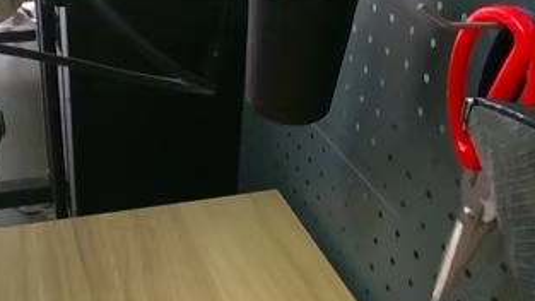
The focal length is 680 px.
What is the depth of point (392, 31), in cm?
45.1
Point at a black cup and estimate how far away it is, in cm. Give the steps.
Pixel: (301, 11)
Edge pixels: (248, 27), (351, 27)
Span in pixels = 351 − 248 = 103 px
Physical span ≈ 6.4 cm
Depth = focal length × physical span / span in pixels = 680 × 6.4 / 103 = 42.3 cm
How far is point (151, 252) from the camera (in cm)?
57.7
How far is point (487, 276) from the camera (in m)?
0.373
